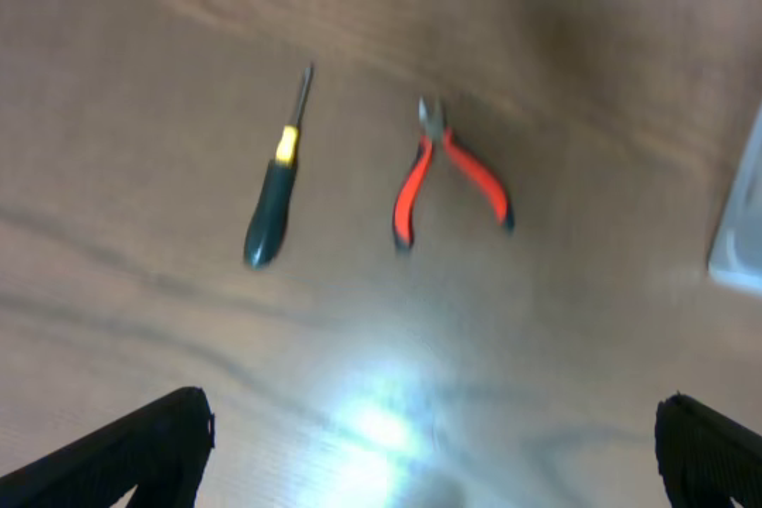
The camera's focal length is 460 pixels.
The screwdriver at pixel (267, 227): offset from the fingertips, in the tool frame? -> left 116mm, down 51mm, forward 222mm
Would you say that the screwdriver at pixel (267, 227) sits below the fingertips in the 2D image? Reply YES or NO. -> NO
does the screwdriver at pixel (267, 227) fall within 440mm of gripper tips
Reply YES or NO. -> YES
